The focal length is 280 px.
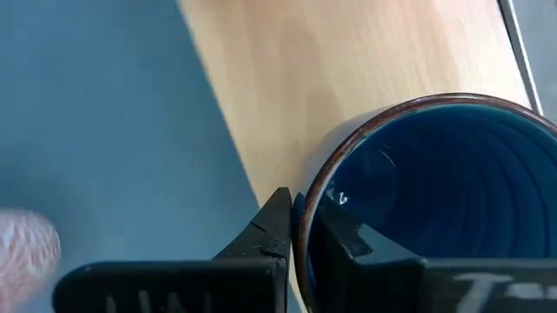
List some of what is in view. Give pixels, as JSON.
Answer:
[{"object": "blue mug", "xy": [435, 191]}]

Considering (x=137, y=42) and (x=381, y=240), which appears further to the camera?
(x=137, y=42)

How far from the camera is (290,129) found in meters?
0.19

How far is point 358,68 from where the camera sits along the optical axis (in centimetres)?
19.2

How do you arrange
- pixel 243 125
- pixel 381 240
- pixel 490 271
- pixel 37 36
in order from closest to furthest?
pixel 490 271 < pixel 381 240 < pixel 243 125 < pixel 37 36

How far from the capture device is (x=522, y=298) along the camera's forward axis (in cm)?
3.8

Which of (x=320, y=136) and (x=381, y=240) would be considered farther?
(x=320, y=136)

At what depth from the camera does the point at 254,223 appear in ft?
0.25

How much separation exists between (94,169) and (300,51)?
197 mm

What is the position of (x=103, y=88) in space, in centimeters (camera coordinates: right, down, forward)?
(-15.1, -5.9, 24.1)

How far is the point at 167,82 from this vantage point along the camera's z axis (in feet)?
0.80

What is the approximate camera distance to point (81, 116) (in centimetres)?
23.9

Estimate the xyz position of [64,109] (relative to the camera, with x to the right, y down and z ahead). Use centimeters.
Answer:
(-18.3, -4.0, 23.8)

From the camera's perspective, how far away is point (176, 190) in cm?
24.5

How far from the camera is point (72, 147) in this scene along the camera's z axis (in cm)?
23.8

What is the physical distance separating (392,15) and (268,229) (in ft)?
0.60

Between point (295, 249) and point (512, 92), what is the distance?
8.27 inches

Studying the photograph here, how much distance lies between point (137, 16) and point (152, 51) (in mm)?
33
